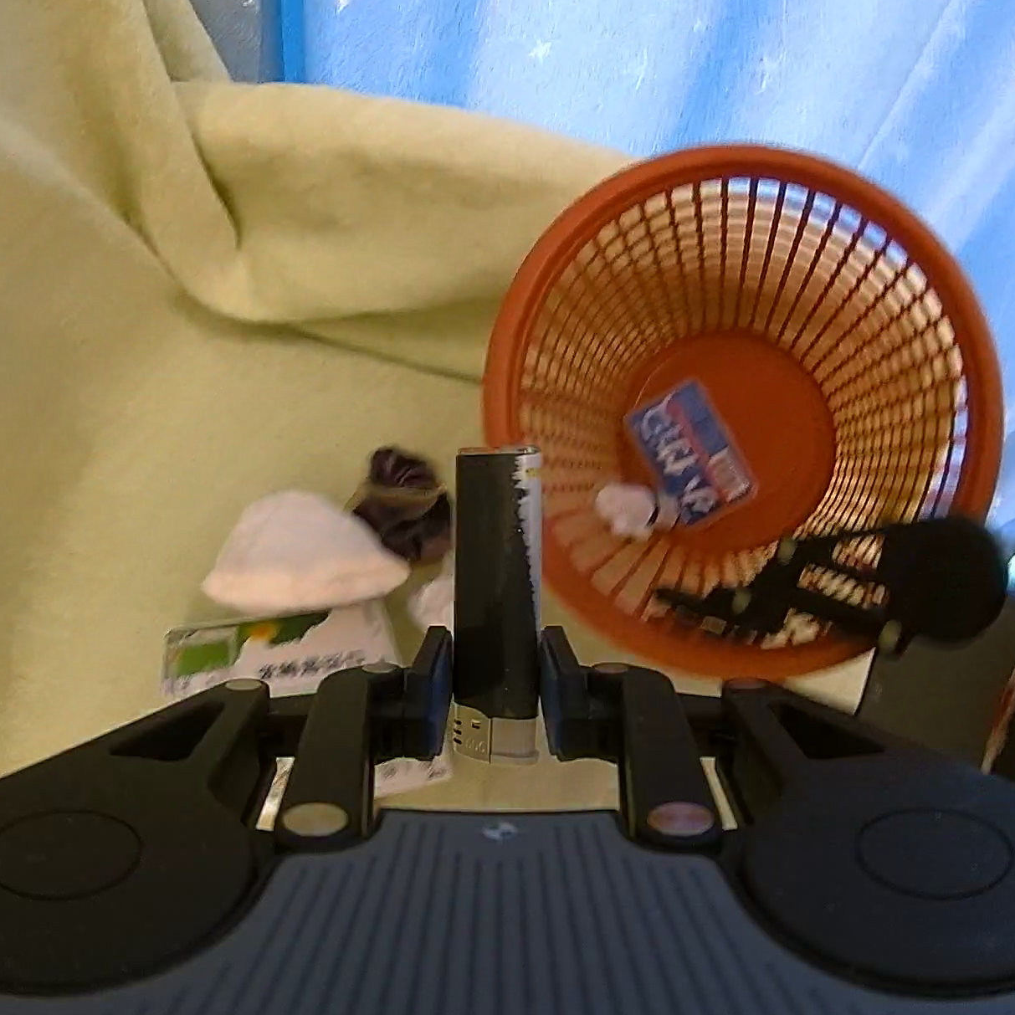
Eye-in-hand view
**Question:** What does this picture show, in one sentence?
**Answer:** My gripper is holding a mostly black, lighter-like object above a yellowish cloth, beside an orange-red slatted basket with a blue packet inside.

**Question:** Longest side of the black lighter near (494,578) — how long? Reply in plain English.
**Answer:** About 0.070 m, I think.

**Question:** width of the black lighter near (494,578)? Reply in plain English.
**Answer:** roughly 0.019 m

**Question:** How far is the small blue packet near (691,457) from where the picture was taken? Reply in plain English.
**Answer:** Looks like 0.382 m.

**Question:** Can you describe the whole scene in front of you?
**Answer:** My black gripper has a dark, narrow object between its fingers, over a rumpled yellow-green cloth. On the cloth are a pale rounded item, a dark crumpled item and a white and green card or packet, and to the right is an orange-red basket holding a blue packet and a small white scrap. A second black gripper-like arm reaches over the basket's edge, and a blue and white patterned surface is at the top.

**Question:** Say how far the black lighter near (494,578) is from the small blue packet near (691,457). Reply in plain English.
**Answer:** It comes to 0.279 m.

